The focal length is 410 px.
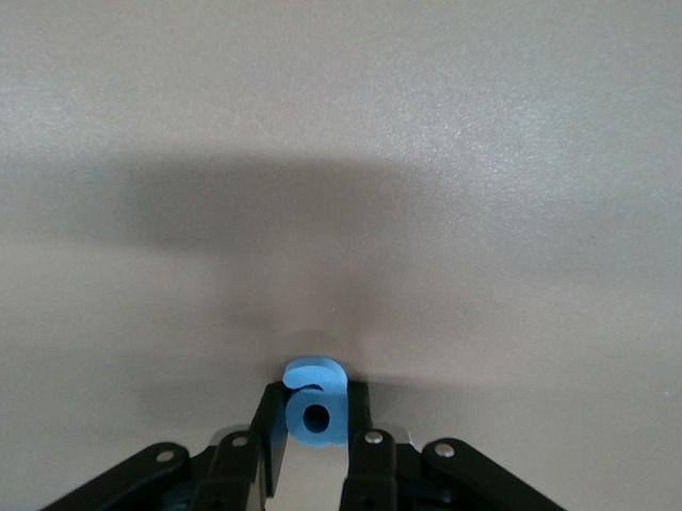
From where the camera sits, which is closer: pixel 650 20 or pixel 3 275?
pixel 650 20

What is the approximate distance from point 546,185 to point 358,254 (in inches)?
2.62

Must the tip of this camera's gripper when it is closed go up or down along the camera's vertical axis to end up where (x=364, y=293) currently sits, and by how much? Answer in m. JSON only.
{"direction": "up", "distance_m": 0.047}

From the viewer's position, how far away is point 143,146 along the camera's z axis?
140mm

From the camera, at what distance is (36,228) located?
147 millimetres

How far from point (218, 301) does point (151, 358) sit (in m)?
0.035

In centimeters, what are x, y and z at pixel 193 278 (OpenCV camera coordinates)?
(-5.4, 0.8, 14.8)

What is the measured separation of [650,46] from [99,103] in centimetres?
17.8

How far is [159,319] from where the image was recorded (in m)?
0.151

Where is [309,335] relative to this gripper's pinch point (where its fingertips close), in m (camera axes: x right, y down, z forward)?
(-0.001, -0.031, -0.014)

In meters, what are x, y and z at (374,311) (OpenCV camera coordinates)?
(0.011, 0.019, 0.147)

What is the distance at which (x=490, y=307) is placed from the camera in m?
0.145

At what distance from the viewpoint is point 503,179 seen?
0.447 ft

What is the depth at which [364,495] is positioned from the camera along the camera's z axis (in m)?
0.087

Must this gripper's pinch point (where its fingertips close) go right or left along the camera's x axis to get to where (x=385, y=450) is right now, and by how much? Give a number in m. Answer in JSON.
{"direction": "right", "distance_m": 0.022}

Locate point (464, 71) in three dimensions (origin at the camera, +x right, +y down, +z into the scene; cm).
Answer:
(3.8, -5.9, 13.1)

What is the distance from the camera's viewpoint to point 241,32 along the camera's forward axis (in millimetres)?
131

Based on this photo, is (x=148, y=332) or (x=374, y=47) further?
(x=148, y=332)

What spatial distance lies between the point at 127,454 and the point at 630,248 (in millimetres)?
203

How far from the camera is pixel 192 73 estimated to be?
0.134m

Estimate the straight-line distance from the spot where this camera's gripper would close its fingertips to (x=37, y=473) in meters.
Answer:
0.117

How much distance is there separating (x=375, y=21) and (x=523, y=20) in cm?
4.6

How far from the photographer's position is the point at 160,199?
0.469ft

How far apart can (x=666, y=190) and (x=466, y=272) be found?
70mm
